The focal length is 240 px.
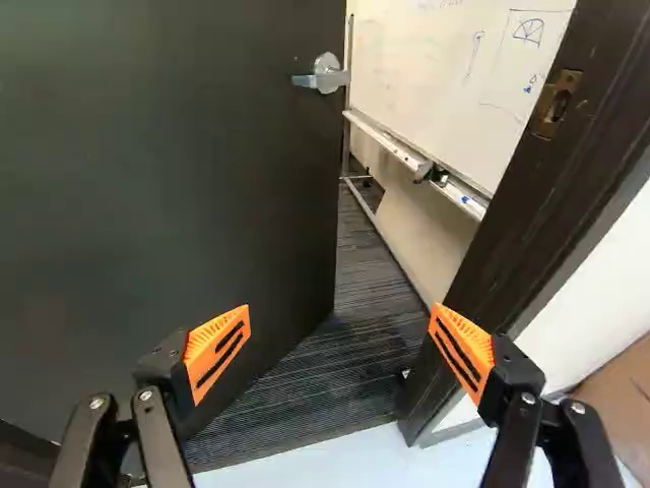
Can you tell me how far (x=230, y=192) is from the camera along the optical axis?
0.548 m

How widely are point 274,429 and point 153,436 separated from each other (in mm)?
977

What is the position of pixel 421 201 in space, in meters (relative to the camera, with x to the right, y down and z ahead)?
(0.481, -0.291, 1.317)

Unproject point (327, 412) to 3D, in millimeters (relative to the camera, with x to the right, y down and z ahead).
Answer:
(-25, 604, 918)

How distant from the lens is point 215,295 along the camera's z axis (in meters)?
0.653

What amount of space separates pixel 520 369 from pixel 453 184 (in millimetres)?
907

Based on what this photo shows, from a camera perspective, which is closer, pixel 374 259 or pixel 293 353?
pixel 293 353

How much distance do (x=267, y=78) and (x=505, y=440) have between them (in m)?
0.617

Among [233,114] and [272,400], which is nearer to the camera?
[233,114]

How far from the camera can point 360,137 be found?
256.3 cm

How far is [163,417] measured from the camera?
0.309ft

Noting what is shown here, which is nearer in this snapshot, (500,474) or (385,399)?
(500,474)

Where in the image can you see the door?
[194,173]

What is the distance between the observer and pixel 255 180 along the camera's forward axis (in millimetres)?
581

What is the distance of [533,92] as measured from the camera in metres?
0.570

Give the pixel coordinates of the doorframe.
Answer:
(518, 244)

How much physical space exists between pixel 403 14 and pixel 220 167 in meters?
1.172

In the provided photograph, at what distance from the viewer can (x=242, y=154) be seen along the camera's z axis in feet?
1.726

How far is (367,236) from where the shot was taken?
176.7cm
